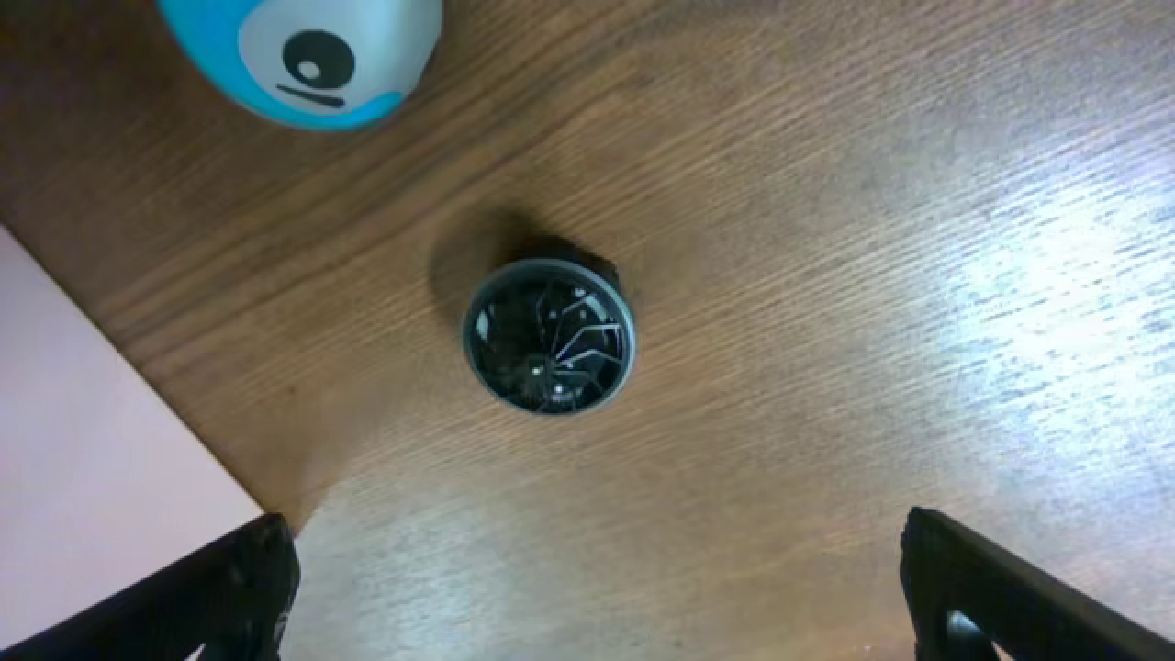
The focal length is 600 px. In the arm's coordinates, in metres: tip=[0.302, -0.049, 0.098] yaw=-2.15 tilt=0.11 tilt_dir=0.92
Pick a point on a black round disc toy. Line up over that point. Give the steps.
Black round disc toy: at (548, 331)
Spot straight below the gripper: (616, 328)
Gap right in the picture: about -0.019 m
Gap up in the picture: about -0.002 m
Picture right, in the arm's axes = (cos(yaw), sin(yaw)) = (cos(-2.15), sin(-2.15)) = (-0.547, -0.837)
Picture up, in the arm's axes = (-sin(yaw), cos(yaw)) = (0.837, -0.547)
Move = gap right * picture right + gap up * picture up = -0.019 * (-0.547, -0.837) + (-0.002) * (0.837, -0.547) = (0.009, 0.017) m
Goal = tip + move = (0.302, -0.049) + (0.009, 0.017) = (0.311, -0.032) m
Distance to move = sqrt(0.009^2 + 0.017^2) = 0.019 m
Lined up before the move (within 0.02 m)? 0.019 < 0.02, so yes
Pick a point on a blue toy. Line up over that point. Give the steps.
Blue toy: at (316, 61)
Spot straight below the gripper: (616, 328)
Gap right in the picture: about -0.061 m
Gap up in the picture: about 0.071 m
Picture right, in the arm's axes = (cos(yaw), sin(yaw)) = (cos(-2.15), sin(-2.15)) = (-0.547, -0.837)
Picture up, in the arm's axes = (-sin(yaw), cos(yaw)) = (0.837, -0.547)
Move = gap right * picture right + gap up * picture up = -0.061 * (-0.547, -0.837) + 0.071 * (0.837, -0.547) = (0.093, 0.012) m
Goal = tip + move = (0.302, -0.049) + (0.093, 0.012) = (0.395, -0.037) m
Distance to move = sqrt(0.093^2 + 0.012^2) = 0.094 m
Lined up before the move (within 0.02 m)? 0.094 >= 0.02, so no
